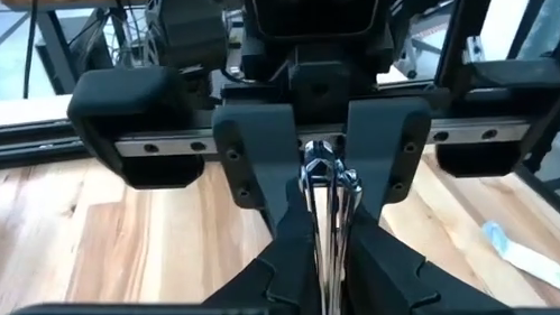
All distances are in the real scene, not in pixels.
need distance the point at <12, 140> to the point at <94, 54>
Tell me briefly. -> That's roughly 67.5 inches.
Can you tell how far the point at <104, 266> is from the camera? Tell me briefly. -> Its depth is about 12.9 inches.
I need to know which is nearer the camera, the point at <404, 305> or the point at <94, 54>. Tell me briefly. -> Closer: the point at <404, 305>
From where the camera is, is the point at <195, 200> the more distant one compared to the point at <12, 140>? -> no
Determine whether the point at <377, 21> or the point at <8, 151> is closer to the camera. Tell me briefly. -> The point at <377, 21>, it seems.
What's the distance between the point at <404, 305> and the point at <377, 21>? Tell me briefly. -> roughly 4.1 inches
Judging from the image, how far is the point at <195, 200> from the point at <8, 151>? Tell me briefly. -> About 9.5 inches.
